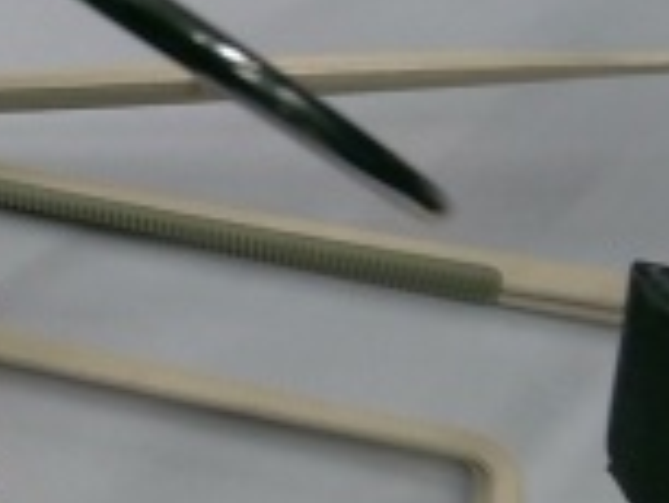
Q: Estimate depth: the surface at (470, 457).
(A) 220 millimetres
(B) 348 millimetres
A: (A) 220 millimetres
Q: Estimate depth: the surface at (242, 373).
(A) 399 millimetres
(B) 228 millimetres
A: (B) 228 millimetres
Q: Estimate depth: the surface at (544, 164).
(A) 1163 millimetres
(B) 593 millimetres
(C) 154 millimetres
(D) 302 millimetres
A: (D) 302 millimetres
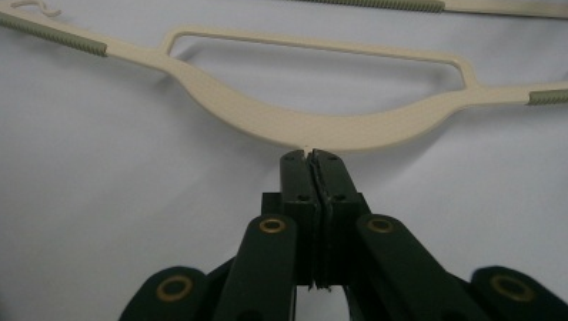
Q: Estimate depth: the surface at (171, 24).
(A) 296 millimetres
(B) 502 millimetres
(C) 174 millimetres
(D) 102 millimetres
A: (C) 174 millimetres
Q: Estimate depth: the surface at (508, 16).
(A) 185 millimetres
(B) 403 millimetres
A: (A) 185 millimetres
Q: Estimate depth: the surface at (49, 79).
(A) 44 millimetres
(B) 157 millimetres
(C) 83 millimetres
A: (B) 157 millimetres
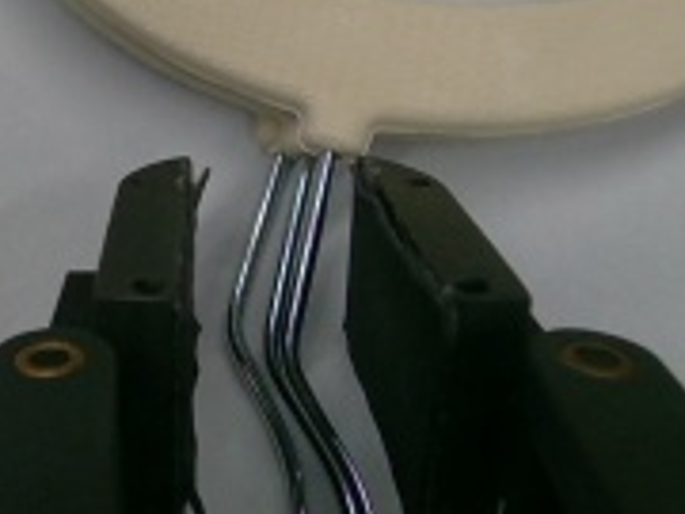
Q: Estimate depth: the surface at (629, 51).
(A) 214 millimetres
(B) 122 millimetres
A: (B) 122 millimetres
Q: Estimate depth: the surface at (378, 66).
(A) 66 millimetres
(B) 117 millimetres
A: (B) 117 millimetres
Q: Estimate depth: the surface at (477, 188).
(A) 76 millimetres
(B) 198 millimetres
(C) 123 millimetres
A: (C) 123 millimetres
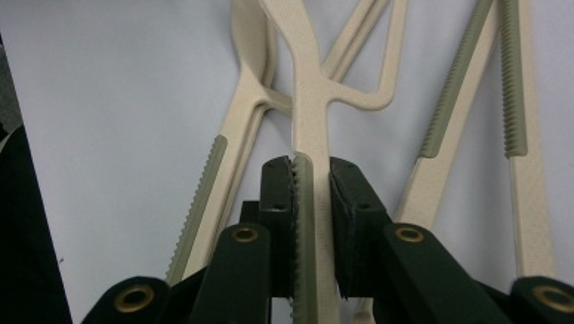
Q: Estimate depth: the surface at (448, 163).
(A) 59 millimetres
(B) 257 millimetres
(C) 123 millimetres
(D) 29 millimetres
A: (C) 123 millimetres
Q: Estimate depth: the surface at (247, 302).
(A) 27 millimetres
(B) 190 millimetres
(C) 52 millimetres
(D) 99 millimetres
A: (C) 52 millimetres
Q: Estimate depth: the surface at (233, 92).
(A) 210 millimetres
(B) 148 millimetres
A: (B) 148 millimetres
